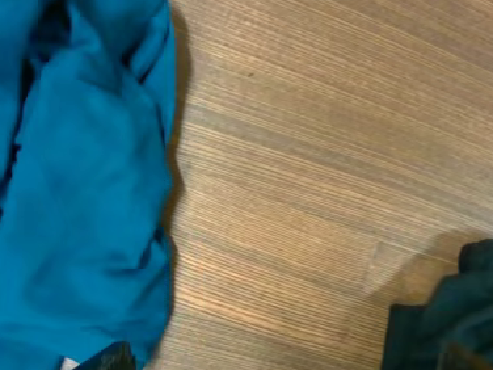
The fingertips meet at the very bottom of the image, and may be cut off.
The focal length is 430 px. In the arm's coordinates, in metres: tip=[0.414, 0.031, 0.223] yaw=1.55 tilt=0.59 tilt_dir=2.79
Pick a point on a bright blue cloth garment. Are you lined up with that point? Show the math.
Bright blue cloth garment: pixel (22, 62)
Where the gripper would land: (222, 284)
Offset right in the picture ≈ -0.124 m
Offset up in the picture ≈ 0.132 m
Picture right, in the arm's axes = (cos(yaw), sin(yaw)) = (cos(1.55), sin(1.55)) = (0.021, 1.000)
Picture up, in the arm's axes = (-sin(yaw), cos(yaw)) = (-1.000, 0.021)
Move = offset right × picture right + offset up × picture up = -0.124 × (0.021, 1.000) + 0.132 × (-1.000, 0.021) = (-0.135, -0.121) m
Goal = tip + move = (0.414, 0.031) + (-0.135, -0.121) = (0.279, -0.090) m
Distance to move = √((-0.135)² + (-0.121)²) = 0.181 m
Lined up (within 0.02 m)? 0.181 ≥ 0.02, so no
